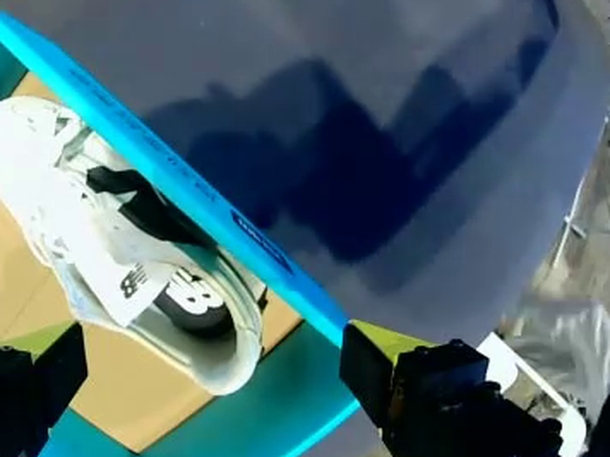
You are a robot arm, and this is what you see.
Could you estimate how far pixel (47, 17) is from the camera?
9.2 inches.
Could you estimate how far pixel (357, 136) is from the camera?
13.0 inches.
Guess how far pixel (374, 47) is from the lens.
12.6 inches.
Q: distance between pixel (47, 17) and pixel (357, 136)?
12.7 inches.
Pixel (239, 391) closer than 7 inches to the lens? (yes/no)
No.
